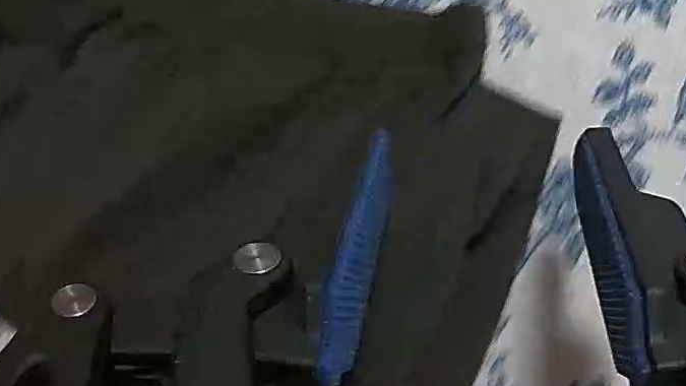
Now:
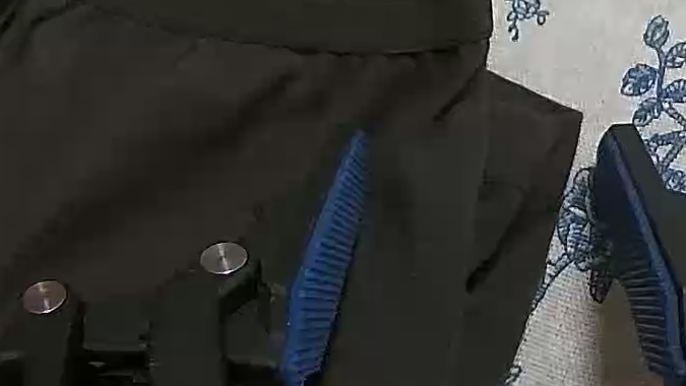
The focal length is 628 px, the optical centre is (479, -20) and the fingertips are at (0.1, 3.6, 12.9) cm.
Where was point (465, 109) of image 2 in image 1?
[465, 113]
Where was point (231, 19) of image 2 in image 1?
[267, 37]
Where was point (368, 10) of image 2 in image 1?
[382, 32]
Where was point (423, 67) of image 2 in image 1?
[428, 81]
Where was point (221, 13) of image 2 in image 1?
[258, 31]
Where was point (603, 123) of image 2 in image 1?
[578, 127]
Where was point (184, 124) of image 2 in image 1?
[216, 128]
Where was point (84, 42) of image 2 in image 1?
[126, 51]
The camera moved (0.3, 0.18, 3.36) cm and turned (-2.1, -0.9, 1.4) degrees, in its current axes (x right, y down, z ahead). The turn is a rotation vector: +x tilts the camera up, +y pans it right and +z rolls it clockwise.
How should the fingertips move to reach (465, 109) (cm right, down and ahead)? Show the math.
Match in image 1: (465, 113)
Lens distortion: small
With the camera's turn undone = (465, 113) rotated by (2.1, 0.9, -1.4) degrees = (478, 89)
Disparity in y = 89 − 109 = -20 px
Pixels from centre = 89 − (-20) = 109 px
Depth = (focal length × move down − pixels from centre × move ahead) ÷ disparity = (628 × 0.18 − 109 × 3.36) ÷ (-20) = (113.04 − 366.24) ÷ (-20) = -253.2 ÷ (-20) = 12.7 cm
Right of the camera = (x − centre x) × depth ÷ focal length = (465 − 479) × 12.7 ÷ 628 = -0.3 cm
Down from the camera = (y − centre y) × depth ÷ focal length = (109 − (-20)) × 12.7 ÷ 628 = 2.6 cm
Offset = (right, down, depth) − fingertips = (-0.3, 2.6, 12.7) − (0.1, 3.6, 12.9) = (-0.4, -1.0, -0.2) cm
Is that point where the fingertips would close? maybe
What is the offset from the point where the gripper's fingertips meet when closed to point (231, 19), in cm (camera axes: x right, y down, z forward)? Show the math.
Match in image 1: (267, 37)
Lens distortion: too large to triangulate
Estimated depth ≈ 15.3 cm
Right of the camera ≈ -6.4 cm
Down from the camera ≈ 1.0 cm
Offset = (right, down, depth) − fingertips = (-6.4, 1.0, 15.3) − (0.1, 3.6, 12.9) = (-6.5, -2.6, 2.4) cm
Is that point where the fingertips would close? no
